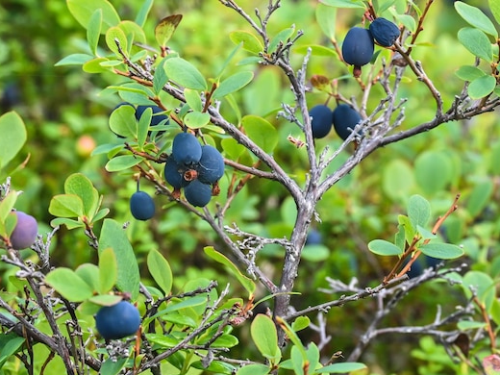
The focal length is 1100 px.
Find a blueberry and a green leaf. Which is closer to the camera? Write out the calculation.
Blueberry: pixel (117, 320), depth ≈ 24.9 cm
Green leaf: pixel (122, 256), depth ≈ 27.8 cm
Depths: 24.9 < 27.8
Closer: blueberry
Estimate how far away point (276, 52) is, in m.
0.299
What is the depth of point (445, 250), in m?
0.289
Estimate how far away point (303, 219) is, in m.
0.305
